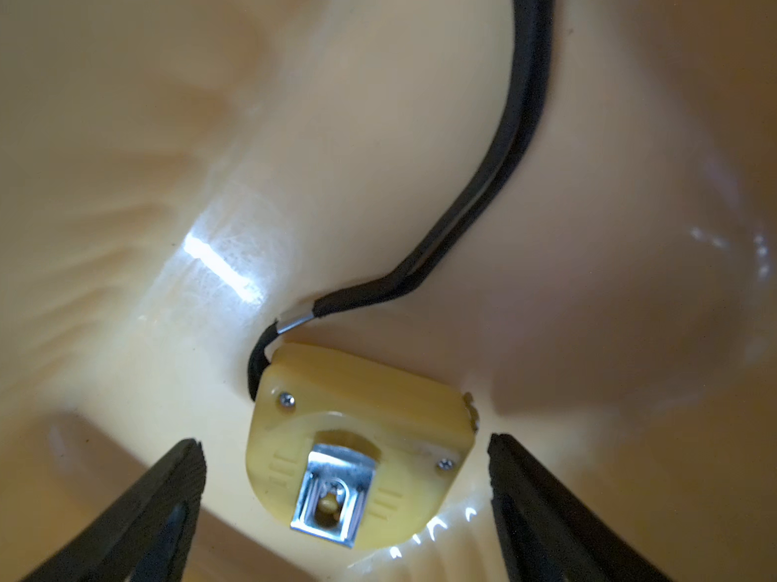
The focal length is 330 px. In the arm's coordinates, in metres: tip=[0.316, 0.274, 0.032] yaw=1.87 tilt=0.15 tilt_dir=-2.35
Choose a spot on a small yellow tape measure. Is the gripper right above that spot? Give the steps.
Small yellow tape measure: pixel (363, 400)
Going straight down, the gripper lands at: (344, 465)
Gap right in the picture ~ 0.004 m
Gap up in the picture ~ 0.021 m
Picture right, in the arm's axes = (cos(yaw), sin(yaw)) = (cos(1.87), sin(1.87)) = (-0.295, 0.956)
Picture up, in the arm's axes = (-sin(yaw), cos(yaw)) = (-0.956, -0.295)
Move = gap right * picture right + gap up * picture up = 0.004 * (-0.295, 0.956) + 0.021 * (-0.956, -0.295) = (-0.021, -0.002) m
Target = tip + move = (0.316, 0.274) + (-0.021, -0.002) = (0.295, 0.272) m
Length of the move = sqrt((-0.021)**2 + (-0.002)**2) = 0.021 m
Lined up (within 0.02 m)? 0.021 >= 0.02, so no
